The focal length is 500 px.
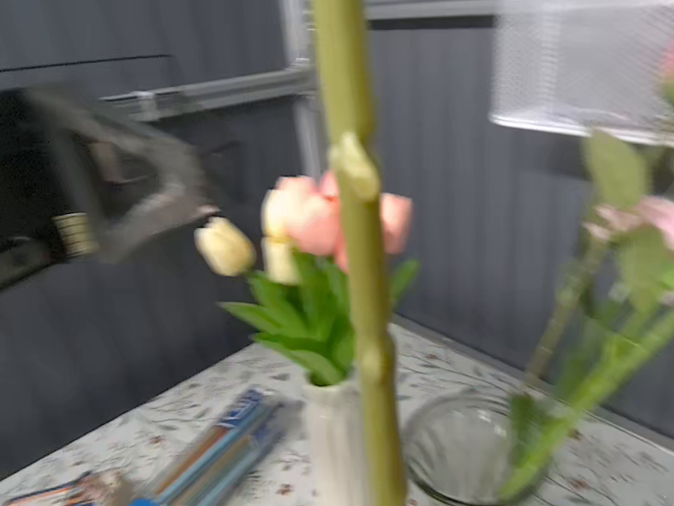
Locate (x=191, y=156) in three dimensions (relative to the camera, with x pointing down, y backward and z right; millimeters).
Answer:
(-27, -168, -44)

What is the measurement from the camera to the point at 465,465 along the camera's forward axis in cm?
33.4

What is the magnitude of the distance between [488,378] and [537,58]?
411 millimetres

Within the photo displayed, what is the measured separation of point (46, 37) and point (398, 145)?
440 millimetres

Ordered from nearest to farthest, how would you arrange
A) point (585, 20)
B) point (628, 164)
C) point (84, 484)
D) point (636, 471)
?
point (628, 164)
point (585, 20)
point (636, 471)
point (84, 484)

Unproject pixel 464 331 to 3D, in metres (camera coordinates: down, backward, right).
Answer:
(0.117, -0.775, 0.205)

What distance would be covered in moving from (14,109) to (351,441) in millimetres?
353

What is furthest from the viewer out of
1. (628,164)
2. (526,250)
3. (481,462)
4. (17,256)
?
(526,250)

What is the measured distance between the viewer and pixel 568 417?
27.2 centimetres

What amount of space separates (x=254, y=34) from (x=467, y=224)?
1.339ft

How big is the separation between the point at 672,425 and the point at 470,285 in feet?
1.028

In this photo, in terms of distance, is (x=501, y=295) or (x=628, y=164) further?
(x=501, y=295)

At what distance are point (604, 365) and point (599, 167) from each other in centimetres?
10.4

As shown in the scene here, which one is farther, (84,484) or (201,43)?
(201,43)

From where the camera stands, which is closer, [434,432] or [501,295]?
[434,432]

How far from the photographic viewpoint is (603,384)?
0.843 ft

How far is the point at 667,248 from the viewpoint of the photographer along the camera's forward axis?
25.0cm

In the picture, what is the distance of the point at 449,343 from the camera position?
79.4 centimetres

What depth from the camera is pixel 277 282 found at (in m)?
0.412

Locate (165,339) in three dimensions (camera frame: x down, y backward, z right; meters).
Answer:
(0.127, -0.805, -0.257)

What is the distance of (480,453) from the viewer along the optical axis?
0.335 meters

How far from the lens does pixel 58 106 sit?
189 mm

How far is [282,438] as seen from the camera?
65.2 centimetres
